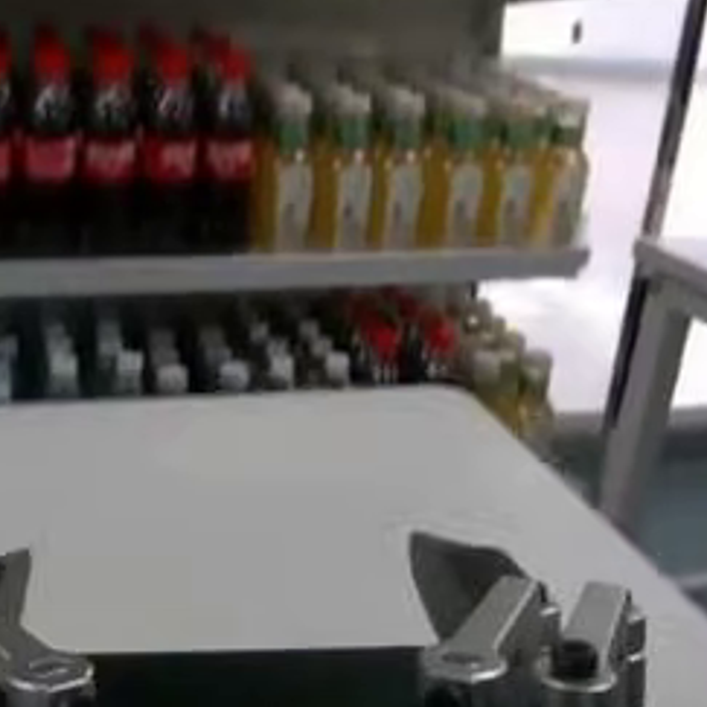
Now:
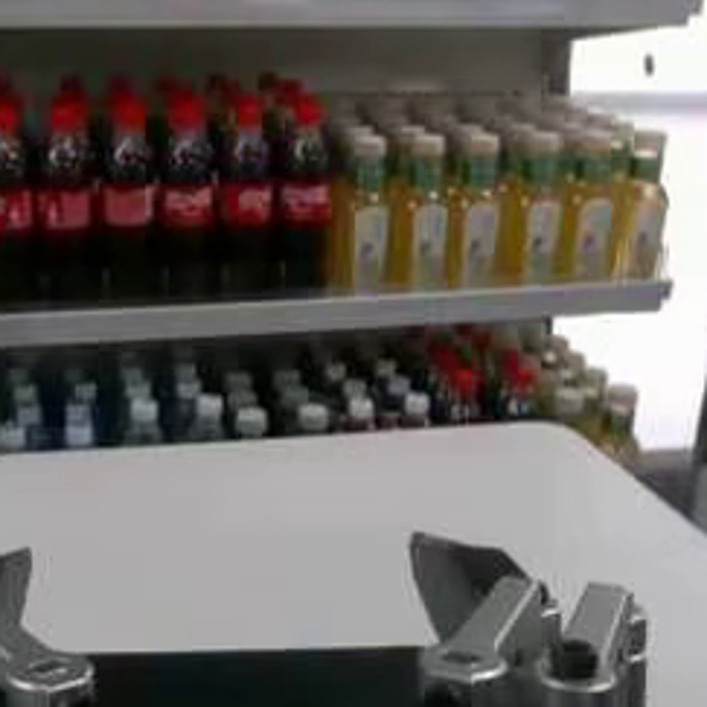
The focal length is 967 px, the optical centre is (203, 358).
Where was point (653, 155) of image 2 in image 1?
[576, 123]
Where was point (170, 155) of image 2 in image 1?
[93, 107]
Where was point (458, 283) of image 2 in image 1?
[380, 245]
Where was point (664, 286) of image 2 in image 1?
[582, 253]
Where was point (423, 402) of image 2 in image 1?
[344, 363]
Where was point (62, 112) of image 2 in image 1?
out of view
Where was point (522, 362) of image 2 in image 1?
[444, 325]
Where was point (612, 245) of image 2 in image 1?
[533, 212]
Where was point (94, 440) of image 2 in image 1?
[12, 395]
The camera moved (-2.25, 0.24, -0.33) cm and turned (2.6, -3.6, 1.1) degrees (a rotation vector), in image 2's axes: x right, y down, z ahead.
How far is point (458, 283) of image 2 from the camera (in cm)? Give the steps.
In image 1: (380, 245)
Lens distortion: small
Without the rotation = (380, 245) rotated by (-2.6, 3.6, -1.1) degrees = (441, 284)
Parallax in x = 441 - 458 = -17 px
Pixels from centre = 441 - 203 = 238 px
Depth = (focal length * move right - pixels from centre * move ahead) / parallax = (967 * (-2.25) - 238 * (-0.33)) / (-17) = (-2175.75 - (-78.54)) / (-17) = -2097.21 / (-17) = 123.4 cm
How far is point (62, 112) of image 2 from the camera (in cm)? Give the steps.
In image 1: out of view, so can't triangulate
Depth ~ 109.9 cm
